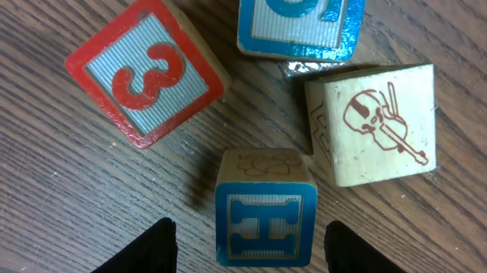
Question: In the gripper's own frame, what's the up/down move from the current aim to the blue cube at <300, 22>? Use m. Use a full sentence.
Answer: In the gripper's frame, the blue cube at <300, 22> sits relative to its pointing line, up or down, at 0.070 metres up.

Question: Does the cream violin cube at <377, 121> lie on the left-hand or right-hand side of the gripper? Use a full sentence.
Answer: For alignment with the cream violin cube at <377, 121>, the direction of travel is right.

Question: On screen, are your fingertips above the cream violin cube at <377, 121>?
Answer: No.

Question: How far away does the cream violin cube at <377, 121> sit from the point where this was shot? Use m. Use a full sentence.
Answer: Relative to the camera, the cream violin cube at <377, 121> sits at a depth of 0.072 metres.

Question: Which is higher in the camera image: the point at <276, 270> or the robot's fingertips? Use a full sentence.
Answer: In the camera image, the robot's fingertips appear higher than the point at <276, 270>.

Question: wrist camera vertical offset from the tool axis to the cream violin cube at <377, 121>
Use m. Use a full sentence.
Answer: To line the gripper up with the cream violin cube at <377, 121> in its own frame, it must move 0.045 metres up.

